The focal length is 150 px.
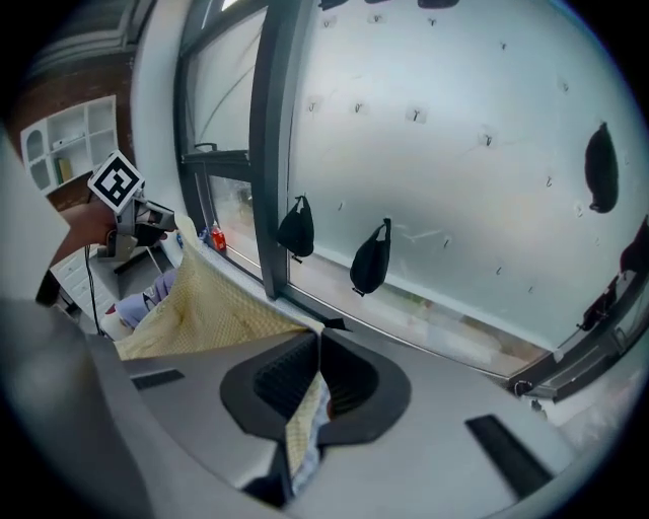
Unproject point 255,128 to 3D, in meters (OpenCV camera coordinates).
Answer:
(-0.213, -0.407, 0.384)

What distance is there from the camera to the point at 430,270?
44.4 centimetres

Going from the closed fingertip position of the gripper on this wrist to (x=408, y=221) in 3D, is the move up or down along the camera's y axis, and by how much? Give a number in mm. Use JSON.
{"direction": "up", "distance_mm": 153}

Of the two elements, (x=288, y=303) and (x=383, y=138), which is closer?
(x=383, y=138)

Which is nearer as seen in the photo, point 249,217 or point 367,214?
point 367,214

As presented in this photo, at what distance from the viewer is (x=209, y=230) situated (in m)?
1.137

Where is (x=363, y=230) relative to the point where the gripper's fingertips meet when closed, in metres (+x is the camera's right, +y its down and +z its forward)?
(0.147, -0.135, 0.392)

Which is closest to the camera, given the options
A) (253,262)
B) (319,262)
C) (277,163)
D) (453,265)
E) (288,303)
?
(453,265)

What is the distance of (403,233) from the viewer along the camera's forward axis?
1.437ft

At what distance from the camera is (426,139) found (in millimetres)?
284

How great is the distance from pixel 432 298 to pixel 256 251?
967 millimetres

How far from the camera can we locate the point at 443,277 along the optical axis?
0.429 meters

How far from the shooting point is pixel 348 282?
0.707 meters

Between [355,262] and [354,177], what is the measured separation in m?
0.273

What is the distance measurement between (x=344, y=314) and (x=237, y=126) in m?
1.014

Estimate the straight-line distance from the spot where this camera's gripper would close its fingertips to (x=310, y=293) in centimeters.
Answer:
78.4

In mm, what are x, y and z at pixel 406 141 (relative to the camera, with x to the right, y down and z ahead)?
(217, -293, 311)

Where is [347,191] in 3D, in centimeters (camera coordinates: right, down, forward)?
(8.1, -20.3, 45.9)

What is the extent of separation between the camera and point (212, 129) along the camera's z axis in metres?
0.540

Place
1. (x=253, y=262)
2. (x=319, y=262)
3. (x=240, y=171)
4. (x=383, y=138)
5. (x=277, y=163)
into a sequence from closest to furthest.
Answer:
1. (x=383, y=138)
2. (x=277, y=163)
3. (x=240, y=171)
4. (x=319, y=262)
5. (x=253, y=262)

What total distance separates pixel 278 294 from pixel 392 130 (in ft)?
2.939

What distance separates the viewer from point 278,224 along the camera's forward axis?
0.619 metres

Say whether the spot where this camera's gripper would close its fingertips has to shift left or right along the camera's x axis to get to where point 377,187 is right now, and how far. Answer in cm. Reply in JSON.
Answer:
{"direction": "right", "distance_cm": 17.0}

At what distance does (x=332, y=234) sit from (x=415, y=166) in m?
0.349

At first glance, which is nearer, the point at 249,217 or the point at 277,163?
the point at 277,163

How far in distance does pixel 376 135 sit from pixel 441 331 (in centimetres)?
97.1

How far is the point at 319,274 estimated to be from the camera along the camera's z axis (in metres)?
0.765
